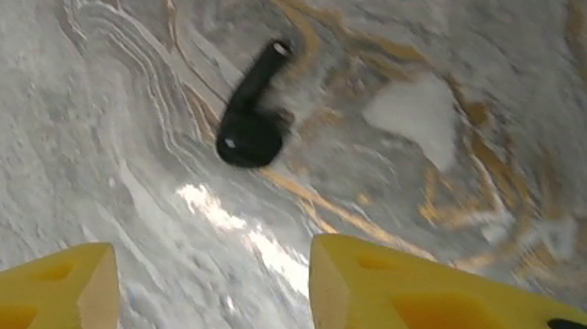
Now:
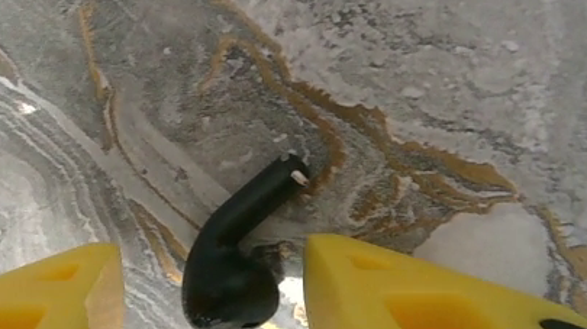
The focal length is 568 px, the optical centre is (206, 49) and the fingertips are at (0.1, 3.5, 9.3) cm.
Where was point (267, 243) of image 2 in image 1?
[269, 109]
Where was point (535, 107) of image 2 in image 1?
[437, 3]
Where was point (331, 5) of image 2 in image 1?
out of view
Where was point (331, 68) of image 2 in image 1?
out of view
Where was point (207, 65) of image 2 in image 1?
out of view
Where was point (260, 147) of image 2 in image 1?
[263, 42]
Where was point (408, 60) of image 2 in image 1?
out of view
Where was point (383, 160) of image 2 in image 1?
[341, 45]
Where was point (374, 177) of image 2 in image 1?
[335, 58]
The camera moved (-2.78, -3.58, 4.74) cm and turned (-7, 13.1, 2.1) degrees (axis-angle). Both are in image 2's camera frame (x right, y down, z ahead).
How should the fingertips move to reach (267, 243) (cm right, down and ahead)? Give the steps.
Same point in image 1: (269, 109)
Lens distortion: small
With the camera's turn undone = (269, 109) rotated by (7, -13.1, -2.1) degrees = (139, 39)
Shift in y = 39 - 243 = -204 px
Pixels from centre = 39 - 49 = -10 px
Depth = (focal length · move down - pixels from centre · move ahead) / shift = (568 · (-3.58) - (-10) · 4.74) / (-204) = (-2033.44 - (-47.4)) / (-204) = -1986.04 / (-204) = 9.7 cm
Right of the camera = (x - centre x) · depth / focal length = (267 - 206) · 9.7 / 568 = 1.0 cm
Down from the camera = (y - centre y) · depth / focal length = (243 - 49) · 9.7 / 568 = 3.3 cm
Offset = (right, down, depth) - fingertips = (1.0, 3.3, 9.7) - (0.1, 3.5, 9.3) = (0.9, -0.2, 0.4) cm
Would the fingertips close on that exact spot? yes
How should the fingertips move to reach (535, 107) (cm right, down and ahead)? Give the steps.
Same point in image 1: (437, 3)
Lens distortion: small
With the camera's turn undone = (437, 3) rotated by (7, -13.1, -2.1) degrees = (296, -69)
Shift in x = 296 - 535 = -239 px
Pixels from centre = 296 - 206 = 90 px
Depth = (focal length · move right - pixels from centre · move ahead) / shift = (568 · (-2.78) - 90 · 4.74) / (-239) = (-1579.04 - 426.6) / (-239) = -2005.64 / (-239) = 8.4 cm
Right of the camera = (x - centre x) · depth / focal length = (535 - 206) · 8.4 / 568 = 4.9 cm
Down from the camera = (y - centre y) · depth / focal length = (107 - 49) · 8.4 / 568 = 0.9 cm
Offset = (right, down, depth) - fingertips = (4.9, 0.9, 8.4) - (0.1, 3.5, 9.3) = (4.8, -2.6, -0.9) cm
Would the fingertips close on that exact spot? no
